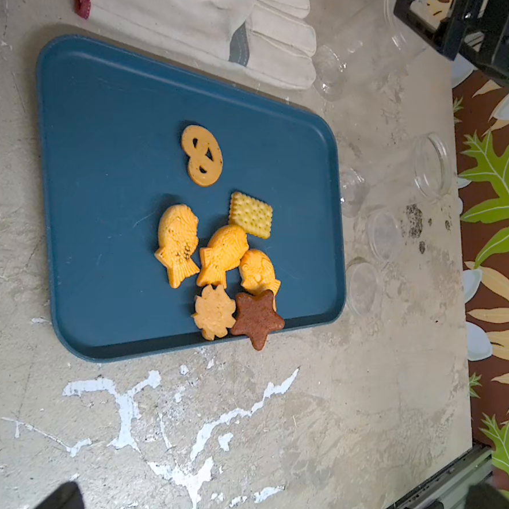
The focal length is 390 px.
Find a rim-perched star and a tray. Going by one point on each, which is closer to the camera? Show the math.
Rim-perched star: pixel (257, 320), depth ≈ 35.2 cm
Tray: pixel (98, 128), depth ≈ 29.0 cm
Comparison: 29.0 < 35.2
Answer: tray
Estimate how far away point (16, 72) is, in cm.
26.1
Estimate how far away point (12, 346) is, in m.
0.254
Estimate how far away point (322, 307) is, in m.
0.443
